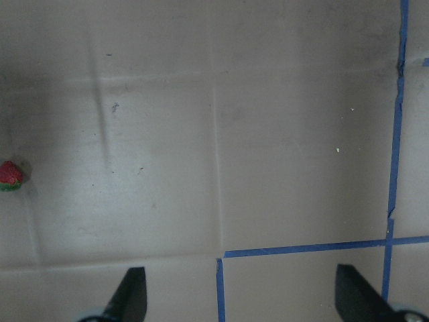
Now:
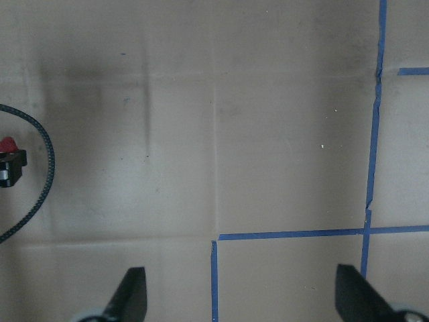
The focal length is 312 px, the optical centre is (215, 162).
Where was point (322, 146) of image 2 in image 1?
[338, 150]
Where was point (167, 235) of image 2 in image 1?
[167, 254]
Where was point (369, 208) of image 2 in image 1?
[391, 217]
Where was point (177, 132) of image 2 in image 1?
[173, 140]
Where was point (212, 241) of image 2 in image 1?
[217, 259]
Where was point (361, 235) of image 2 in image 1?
[383, 247]
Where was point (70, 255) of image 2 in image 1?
[61, 279]
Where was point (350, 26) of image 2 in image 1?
[367, 12]
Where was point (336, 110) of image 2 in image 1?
[352, 109]
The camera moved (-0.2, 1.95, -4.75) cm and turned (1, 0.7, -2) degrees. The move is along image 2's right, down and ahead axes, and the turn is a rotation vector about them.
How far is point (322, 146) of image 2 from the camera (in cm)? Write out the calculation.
Same point in image 1: (338, 150)
Lens distortion: small
Without the rotation = (338, 150) rotated by (-1, -0.7, 2) degrees = (334, 160)
Shift in y = 160 - 146 = 14 px
Pixels from centre = 160 - 162 = -2 px
Depth = (focal length * move down - pixels from centre * move ahead) / shift = (312 * 1.95 - (-2) * (-4.75)) / 14 = (608.4 - 9.5) / 14 = 598.9 / 14 = 42.8 cm
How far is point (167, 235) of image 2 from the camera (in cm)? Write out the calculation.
Same point in image 1: (167, 254)
Lens distortion: small
Without the rotation = (167, 254) rotated by (-1, -0.7, 2) degrees = (160, 258)
Shift in y = 258 - 235 = 23 px
Pixels from centre = 258 - 162 = 96 px
Depth = (focal length * move down - pixels from centre * move ahead) / shift = (312 * 1.95 - 96 * (-4.75)) / 23 = (608.4 - (-456)) / 23 = 1064.4 / 23 = 46.3 cm
